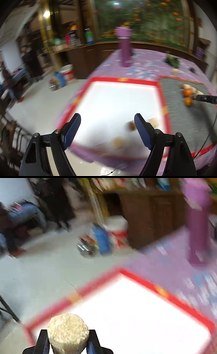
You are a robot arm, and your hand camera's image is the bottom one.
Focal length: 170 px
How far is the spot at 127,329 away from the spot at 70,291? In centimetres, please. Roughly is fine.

139 centimetres.

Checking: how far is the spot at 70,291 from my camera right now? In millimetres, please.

1597 millimetres.

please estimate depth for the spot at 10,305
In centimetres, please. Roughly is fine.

158 centimetres.

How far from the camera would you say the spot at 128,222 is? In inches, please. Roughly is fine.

72 inches.

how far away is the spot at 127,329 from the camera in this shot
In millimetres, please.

277 millimetres.

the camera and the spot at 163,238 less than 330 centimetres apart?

Yes.

